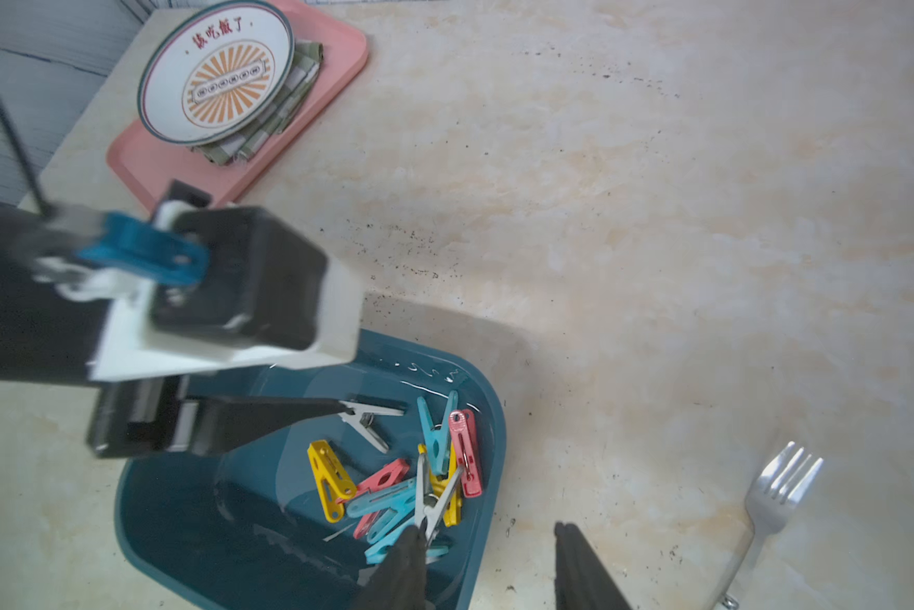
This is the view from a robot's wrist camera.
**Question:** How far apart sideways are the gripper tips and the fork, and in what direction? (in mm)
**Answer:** right: 173

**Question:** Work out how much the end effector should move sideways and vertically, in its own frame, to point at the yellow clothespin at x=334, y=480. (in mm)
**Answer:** left: 113, down: 112

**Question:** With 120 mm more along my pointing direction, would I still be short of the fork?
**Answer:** no

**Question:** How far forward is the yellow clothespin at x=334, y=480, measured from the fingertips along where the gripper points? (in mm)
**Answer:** 113

